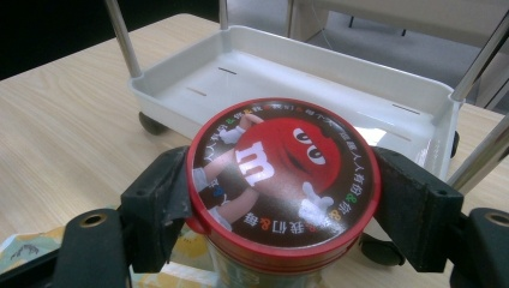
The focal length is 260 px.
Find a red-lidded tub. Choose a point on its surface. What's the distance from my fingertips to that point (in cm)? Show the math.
Where the fingertips would meet: pixel (274, 159), depth: about 11.2 cm
Red-lidded tub: pixel (283, 178), depth: about 8.1 cm
Forward = object depth - fingertip depth = 8.1 - 11.2 = -3.1 cm
Right of the fingertips: about 0.0 cm
Down from the fingertips: about 0.4 cm
Total distance = sqrt(forward^2 + right^2 + down^2) = sqrt((-3.1)^2 + 0.0^2 + 0.4^2) = 3.1 cm
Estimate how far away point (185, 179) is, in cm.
8.1
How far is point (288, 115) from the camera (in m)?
0.098
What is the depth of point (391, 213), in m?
0.081
